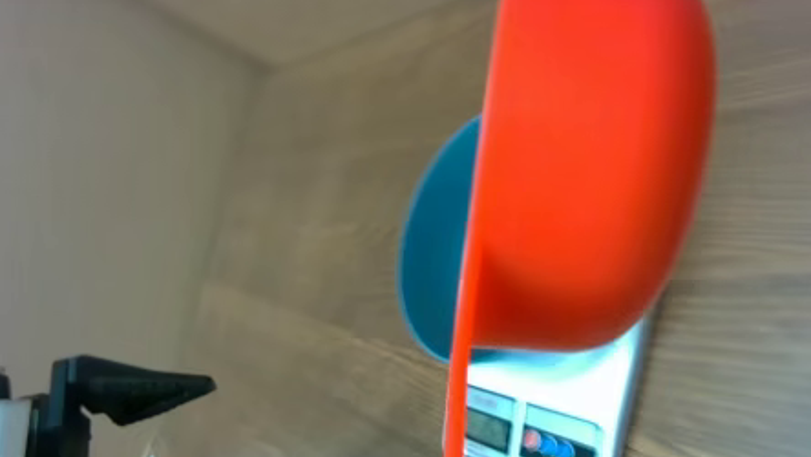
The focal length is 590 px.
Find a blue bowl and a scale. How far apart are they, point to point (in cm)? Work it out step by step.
Blue bowl: pixel (441, 203), depth ~ 42.9 cm
Scale: pixel (550, 399), depth ~ 40.0 cm
Offset across the image ~ 15.6 cm
Depth offset = 42.9 - 40.0 = 2.9 cm
Straight-line distance = sqrt(offset across the image**2 + depth offset**2) = sqrt(15.6**2 + 2.9**2) = 15.9 cm
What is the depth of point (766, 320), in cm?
33.2
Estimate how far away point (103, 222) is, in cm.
92.3
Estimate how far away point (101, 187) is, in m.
0.911
